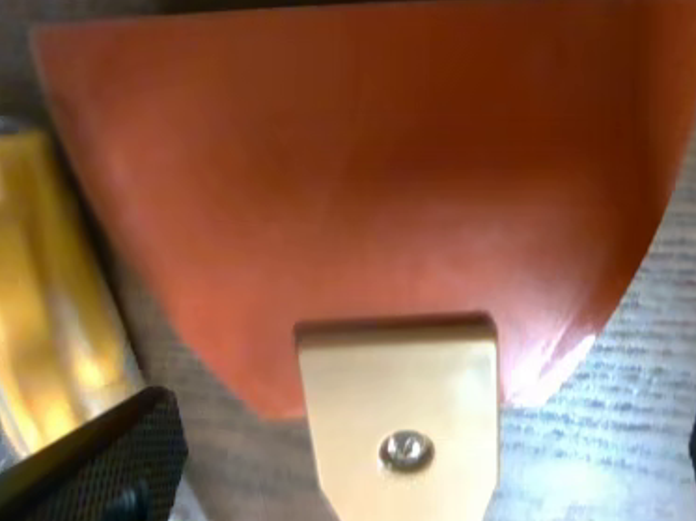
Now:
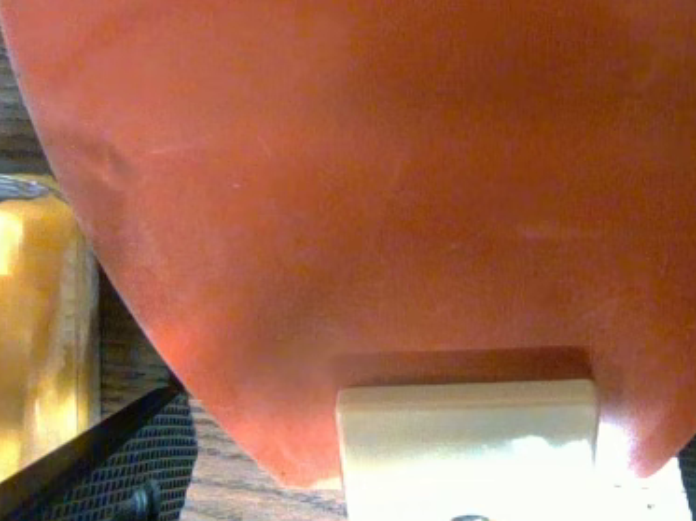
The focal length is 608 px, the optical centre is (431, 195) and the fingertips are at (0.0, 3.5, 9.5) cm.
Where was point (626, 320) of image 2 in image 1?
[514, 278]
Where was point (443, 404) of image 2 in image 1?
[380, 344]
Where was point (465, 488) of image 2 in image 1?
[402, 409]
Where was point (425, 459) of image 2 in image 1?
[369, 386]
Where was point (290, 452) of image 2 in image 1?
[265, 387]
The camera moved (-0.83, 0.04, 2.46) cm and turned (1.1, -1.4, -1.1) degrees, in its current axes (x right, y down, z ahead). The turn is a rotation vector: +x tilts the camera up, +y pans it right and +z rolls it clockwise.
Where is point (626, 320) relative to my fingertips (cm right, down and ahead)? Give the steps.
Same point in image 1: (514, 278)
Lens distortion: small
Without the rotation = (514, 278) rotated by (-1.1, 1.4, 1.1) degrees = (528, 292)
Parallax in x = 528 − 626 = -98 px
Pixels from centre = 528 − 431 = 97 px
Depth = (focal length × move right − pixels from centre × move ahead) / parallax = (608 × (-0.83) − 97 × 2.46) / (-98) = (-504.64 − 238.62) / (-98) = -743.26 / (-98) = 7.6 cm
Right of the camera = (x − centre x) × depth / focal length = (626 − 431) × 7.6 / 608 = 2.4 cm
Down from the camera = (y − centre y) × depth / focal length = (320 − 195) × 7.6 / 608 = 1.6 cm
From the fingertips = (right, down, depth) − fingertips = (2.4, 1.6, 7.6) − (0.0, 3.5, 9.5) = (2.4, -1.9, -1.9) cm
Between the fingers? no
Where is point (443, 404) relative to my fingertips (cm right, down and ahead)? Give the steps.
Same point in image 1: (380, 344)
Lens distortion: small
Without the rotation = (380, 344) rotated by (-1.1, 1.4, 1.1) degrees = (392, 355)
Parallax in x = 392 − 443 = -51 px
Pixels from centre = 392 − 431 = -39 px
Depth = (focal length × move right − pixels from centre × move ahead) / parallax = (608 × (-0.83) − (-39) × 2.46) / (-51) = (-504.64 − (-95.94)) / (-51) = -408.7 / (-51) = 8.0 cm
Right of the camera = (x − centre x) × depth / focal length = (443 − 431) × 8.0 / 608 = 0.2 cm
Down from the camera = (y − centre y) × depth / focal length = (404 − 195) × 8.0 / 608 = 2.8 cm
From the fingertips = (right, down, depth) − fingertips = (0.2, 2.8, 8.0) − (0.0, 3.5, 9.5) = (0.2, -0.7, -1.5) cm
Between the fingers? maybe
